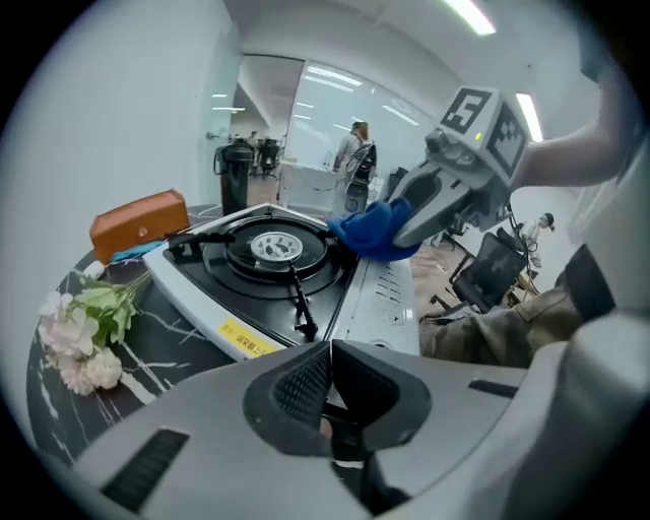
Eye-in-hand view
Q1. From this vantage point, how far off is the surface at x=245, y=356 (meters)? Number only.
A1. 0.090

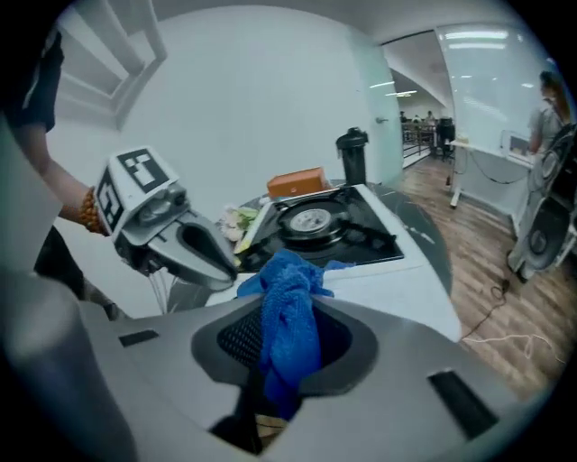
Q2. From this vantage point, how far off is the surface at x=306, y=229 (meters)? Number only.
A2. 0.213

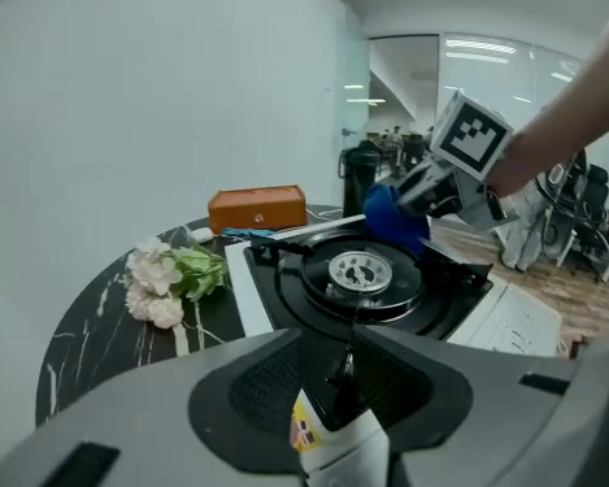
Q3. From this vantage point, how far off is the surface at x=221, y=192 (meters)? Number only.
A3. 0.565

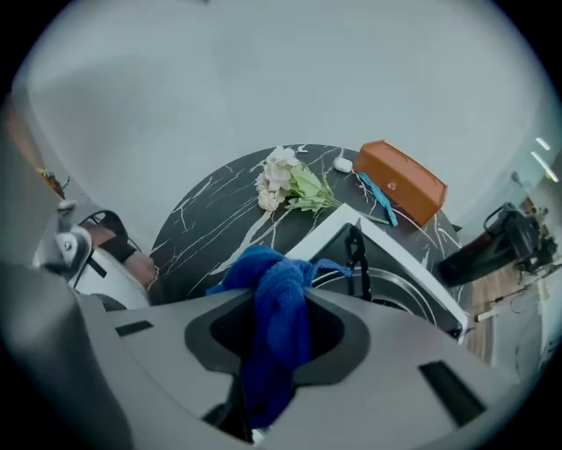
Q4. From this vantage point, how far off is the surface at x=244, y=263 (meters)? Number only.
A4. 0.111

